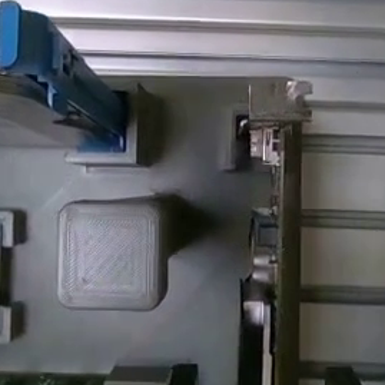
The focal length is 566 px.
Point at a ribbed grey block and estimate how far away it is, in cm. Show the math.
Pixel: (110, 254)
Opposite edges: (59, 254), (170, 254)
Apparent span = 170 - 59 = 111 px
Real span ≈ 3.0 cm
Depth = focal length * real span / apparent span = 566 * 3.0 / 111 = 15.3 cm
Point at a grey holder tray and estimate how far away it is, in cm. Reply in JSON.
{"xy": [36, 187], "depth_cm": 29.2}
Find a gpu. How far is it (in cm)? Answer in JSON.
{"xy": [258, 306], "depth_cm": 21.8}
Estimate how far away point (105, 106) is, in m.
0.224
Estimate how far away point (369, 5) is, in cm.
30.1
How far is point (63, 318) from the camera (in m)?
0.290
